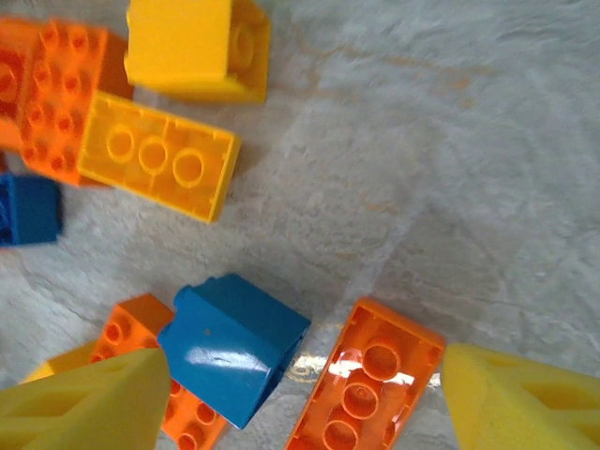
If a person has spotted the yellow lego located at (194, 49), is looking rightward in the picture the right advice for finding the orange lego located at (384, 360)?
yes
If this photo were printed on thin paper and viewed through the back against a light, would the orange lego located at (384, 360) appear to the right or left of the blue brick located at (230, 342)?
left
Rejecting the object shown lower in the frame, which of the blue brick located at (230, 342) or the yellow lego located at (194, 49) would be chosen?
the yellow lego
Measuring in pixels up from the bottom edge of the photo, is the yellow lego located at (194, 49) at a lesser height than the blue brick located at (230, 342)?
no
